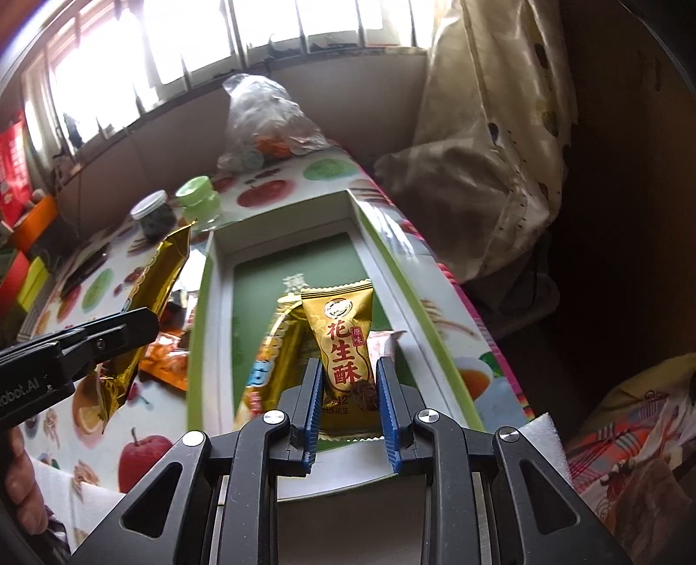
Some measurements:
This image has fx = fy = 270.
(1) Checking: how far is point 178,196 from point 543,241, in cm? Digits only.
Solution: 74.7
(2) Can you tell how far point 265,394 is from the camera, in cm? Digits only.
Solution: 13.9
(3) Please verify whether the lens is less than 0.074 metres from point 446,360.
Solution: no
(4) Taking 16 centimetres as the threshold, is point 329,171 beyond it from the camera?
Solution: yes
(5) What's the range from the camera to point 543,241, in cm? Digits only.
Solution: 52.0
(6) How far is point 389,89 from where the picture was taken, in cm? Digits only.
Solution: 50.4
